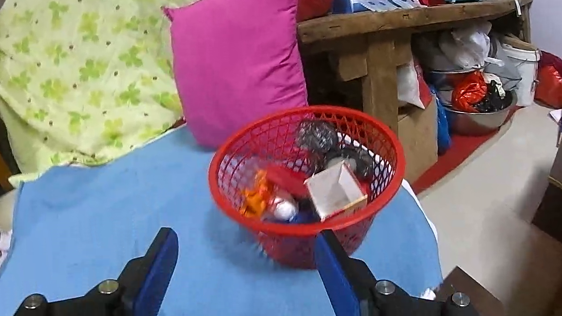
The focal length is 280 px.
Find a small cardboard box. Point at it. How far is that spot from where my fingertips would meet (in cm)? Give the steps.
Where the fingertips would meet: pixel (245, 235), depth ≈ 12.9 cm
Small cardboard box: pixel (333, 191), depth ≈ 25.9 cm
Ahead = object depth − fingertip depth = 25.9 − 12.9 = 13.0 cm
Right of the fingertips ≈ 8.7 cm
Down from the fingertips ≈ -0.6 cm
Distance = √(ahead² + right² + down²) = √(13.0² + 8.7² + (-0.6)²) = 15.7 cm
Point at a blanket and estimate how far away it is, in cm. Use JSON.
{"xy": [114, 215], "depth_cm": 57.3}
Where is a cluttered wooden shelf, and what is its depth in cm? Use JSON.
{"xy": [409, 16], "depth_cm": 51.5}
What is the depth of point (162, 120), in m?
1.033
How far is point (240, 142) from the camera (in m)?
0.400
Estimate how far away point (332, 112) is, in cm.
39.5
